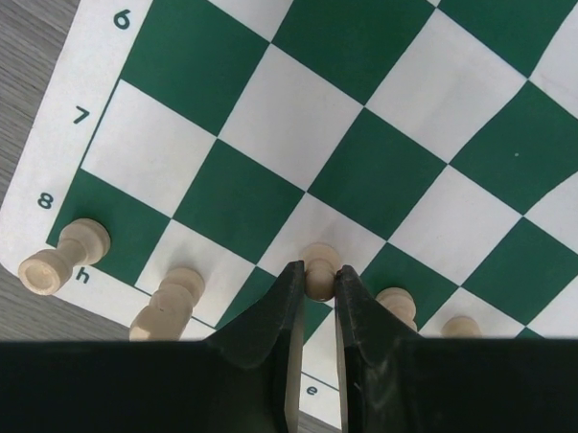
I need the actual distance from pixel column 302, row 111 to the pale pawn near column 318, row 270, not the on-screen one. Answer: Estimated: 0.055 m.
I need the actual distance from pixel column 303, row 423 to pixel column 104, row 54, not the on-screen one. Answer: Estimated: 0.178 m.
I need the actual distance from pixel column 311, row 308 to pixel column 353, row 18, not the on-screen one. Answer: Estimated: 0.110 m.
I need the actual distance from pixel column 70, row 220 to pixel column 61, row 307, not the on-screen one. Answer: Estimated: 0.043 m.
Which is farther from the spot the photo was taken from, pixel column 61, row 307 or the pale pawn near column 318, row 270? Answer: Pixel column 61, row 307.
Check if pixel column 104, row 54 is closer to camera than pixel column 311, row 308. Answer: Yep
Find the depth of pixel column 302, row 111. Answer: 0.143 m, roughly.
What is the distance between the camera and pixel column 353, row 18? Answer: 0.130 m from the camera.
